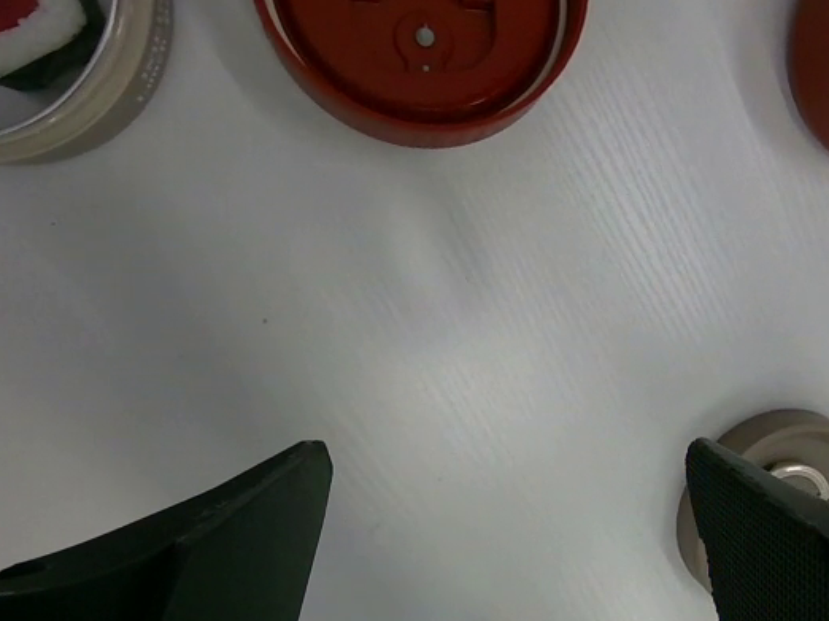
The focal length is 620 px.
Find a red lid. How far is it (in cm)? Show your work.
Pixel: (418, 69)
Edges: (291, 69), (561, 69)
Span in pixels = 561 - 291 = 270 px
Real span ≈ 9.4 cm
Depth = focal length * real span / span in pixels = 620 * 9.4 / 270 = 21.6 cm
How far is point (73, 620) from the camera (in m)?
0.06
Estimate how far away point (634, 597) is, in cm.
33.7
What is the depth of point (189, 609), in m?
0.09
